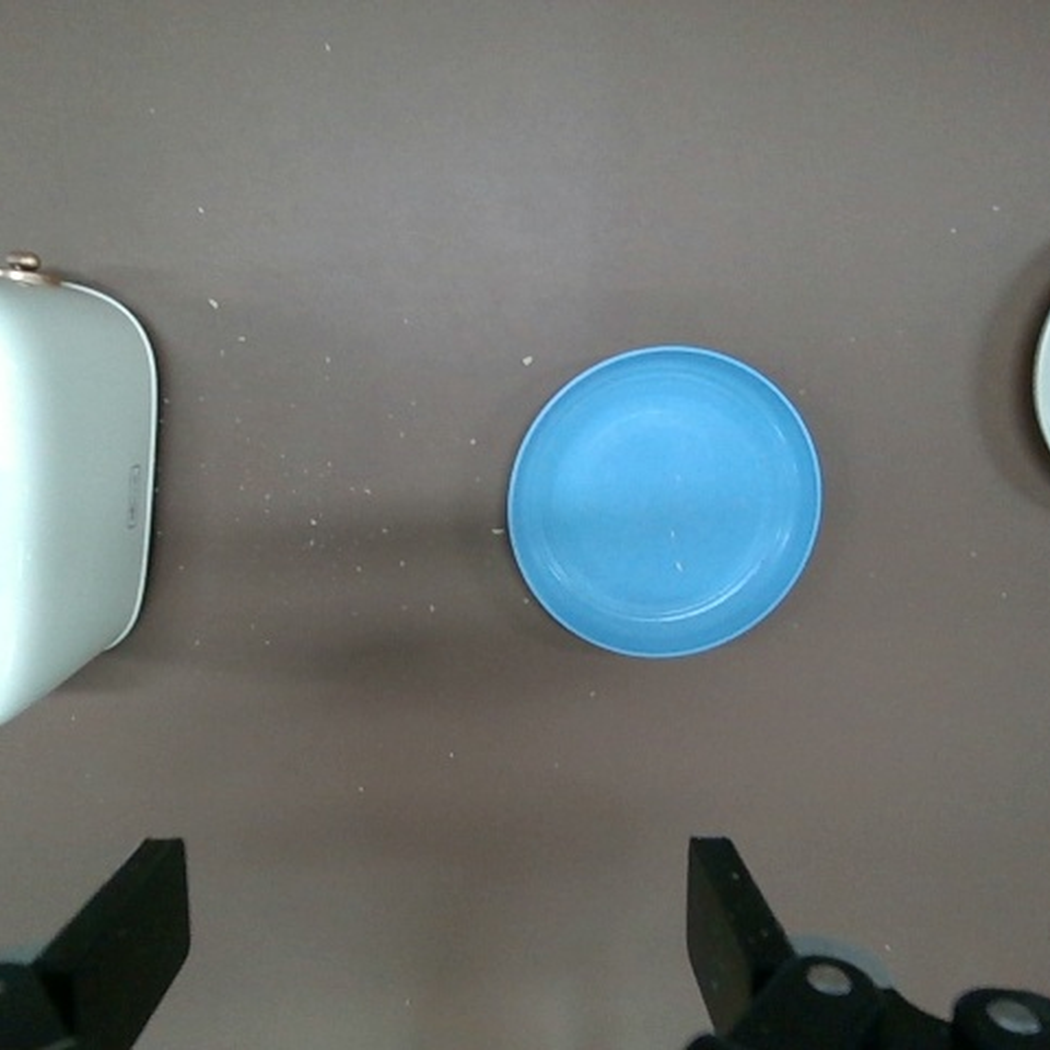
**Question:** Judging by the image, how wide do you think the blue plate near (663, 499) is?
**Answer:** 19.9 centimeters

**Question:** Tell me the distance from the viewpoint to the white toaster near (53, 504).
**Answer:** 40.4 centimeters

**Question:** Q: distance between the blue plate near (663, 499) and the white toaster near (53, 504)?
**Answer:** 35.2 centimeters

